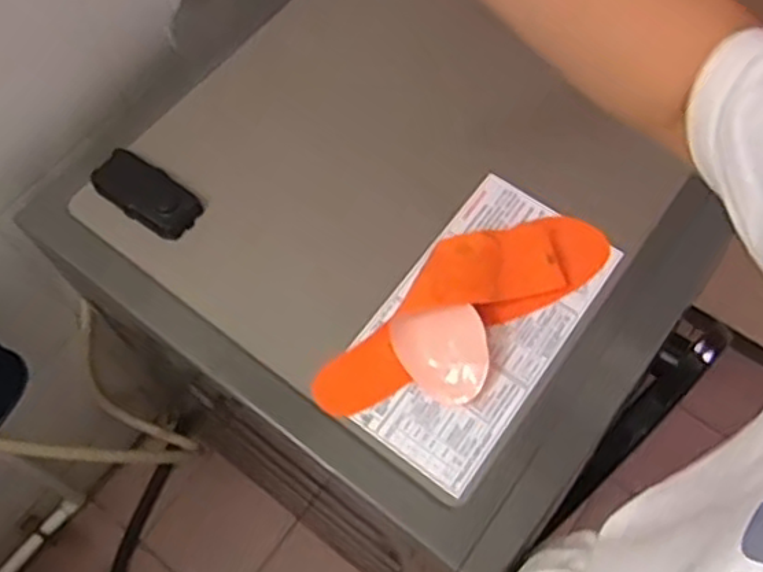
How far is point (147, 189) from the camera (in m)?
0.74
